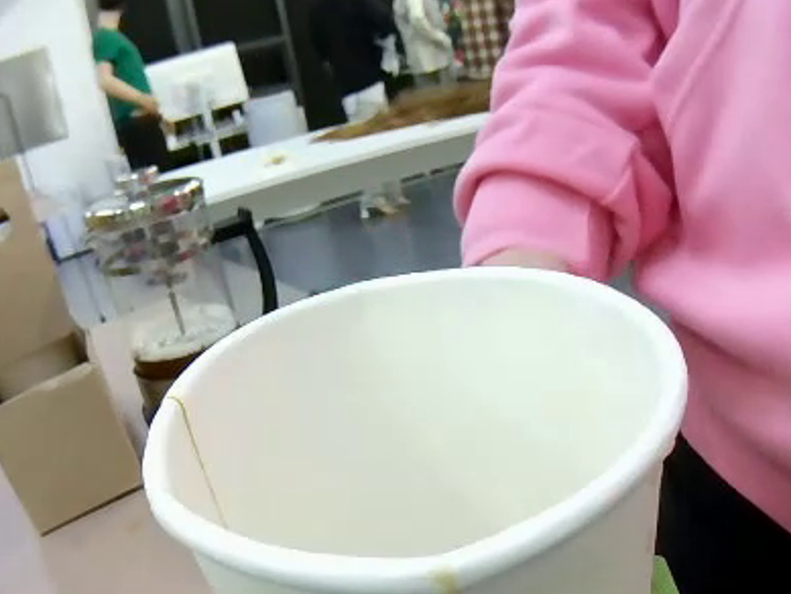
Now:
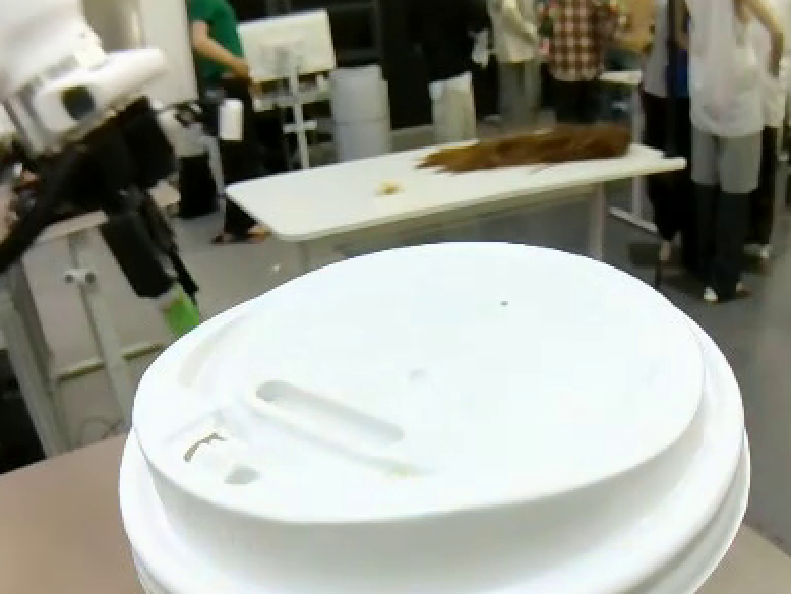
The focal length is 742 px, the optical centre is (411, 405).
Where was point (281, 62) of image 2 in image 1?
[193, 98]
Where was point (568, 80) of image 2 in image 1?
[482, 77]
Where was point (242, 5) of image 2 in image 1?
[148, 45]
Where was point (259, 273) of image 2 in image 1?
hidden
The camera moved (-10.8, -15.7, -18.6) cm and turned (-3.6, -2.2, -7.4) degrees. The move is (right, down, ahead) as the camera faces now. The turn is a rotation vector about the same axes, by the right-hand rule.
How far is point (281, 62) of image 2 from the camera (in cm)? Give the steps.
In image 1: (193, 98)
Lens distortion: too large to triangulate
Estimated depth ≈ 455.0 cm
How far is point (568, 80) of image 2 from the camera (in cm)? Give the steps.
In image 1: (482, 77)
Lens distortion: too large to triangulate
Estimated depth ≈ 418.0 cm
